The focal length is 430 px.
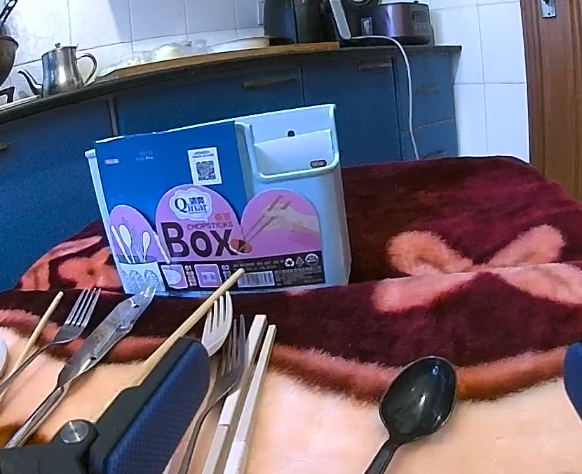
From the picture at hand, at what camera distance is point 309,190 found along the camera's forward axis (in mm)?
269

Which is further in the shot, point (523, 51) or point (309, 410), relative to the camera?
point (523, 51)

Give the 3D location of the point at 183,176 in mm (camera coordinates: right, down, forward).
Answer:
(-71, -38, 274)

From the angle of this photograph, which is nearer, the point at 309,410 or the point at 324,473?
the point at 324,473

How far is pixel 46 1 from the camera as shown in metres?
0.940

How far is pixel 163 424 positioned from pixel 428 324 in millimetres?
167

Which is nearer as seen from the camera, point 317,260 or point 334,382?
point 334,382

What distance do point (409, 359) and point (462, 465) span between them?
0.226 feet

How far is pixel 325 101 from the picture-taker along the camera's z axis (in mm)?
1041

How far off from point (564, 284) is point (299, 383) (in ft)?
0.532

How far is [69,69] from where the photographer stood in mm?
959

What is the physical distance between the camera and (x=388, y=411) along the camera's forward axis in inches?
6.03

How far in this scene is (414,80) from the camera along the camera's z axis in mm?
1273

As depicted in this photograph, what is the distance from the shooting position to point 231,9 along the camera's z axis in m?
1.339

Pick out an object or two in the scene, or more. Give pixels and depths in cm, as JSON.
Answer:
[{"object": "black spoon", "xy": [384, 447], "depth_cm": 14.3}]

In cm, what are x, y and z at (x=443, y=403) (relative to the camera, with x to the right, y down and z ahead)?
(5.6, 6.5, 14.9)

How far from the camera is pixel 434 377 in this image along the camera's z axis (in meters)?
0.158

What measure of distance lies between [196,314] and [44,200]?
549 mm
